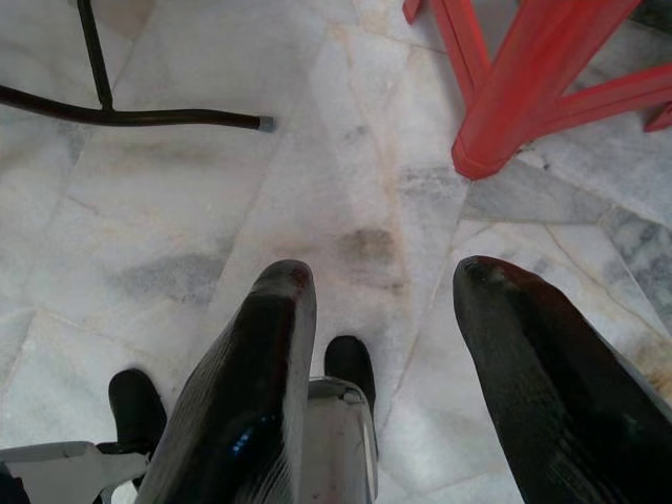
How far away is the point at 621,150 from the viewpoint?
670 mm

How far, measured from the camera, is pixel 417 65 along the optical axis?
0.710 metres

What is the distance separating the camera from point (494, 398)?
0.083 m

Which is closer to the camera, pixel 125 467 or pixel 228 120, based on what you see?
pixel 125 467

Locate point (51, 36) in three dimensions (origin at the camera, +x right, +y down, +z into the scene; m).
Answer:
(-0.536, -0.402, 0.799)

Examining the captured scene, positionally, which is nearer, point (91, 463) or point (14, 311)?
point (91, 463)

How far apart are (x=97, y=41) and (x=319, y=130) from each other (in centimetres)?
34.8

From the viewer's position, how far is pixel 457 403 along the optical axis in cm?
62.8

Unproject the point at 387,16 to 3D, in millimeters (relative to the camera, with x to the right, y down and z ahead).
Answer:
(88, -400, 728)

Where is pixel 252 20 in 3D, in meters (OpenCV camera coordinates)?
(-0.150, -0.406, 0.753)

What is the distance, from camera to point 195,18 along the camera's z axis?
2.517ft

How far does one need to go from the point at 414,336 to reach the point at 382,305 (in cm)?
6.6

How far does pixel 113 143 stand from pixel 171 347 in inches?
14.42

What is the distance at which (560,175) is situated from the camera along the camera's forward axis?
0.672 metres

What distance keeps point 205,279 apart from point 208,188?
0.497 feet

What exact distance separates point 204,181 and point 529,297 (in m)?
0.695

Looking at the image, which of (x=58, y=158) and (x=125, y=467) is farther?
(x=58, y=158)

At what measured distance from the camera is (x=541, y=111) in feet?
1.615

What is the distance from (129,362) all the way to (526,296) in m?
0.718

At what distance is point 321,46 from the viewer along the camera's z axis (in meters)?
0.731

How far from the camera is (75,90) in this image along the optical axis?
0.766 metres
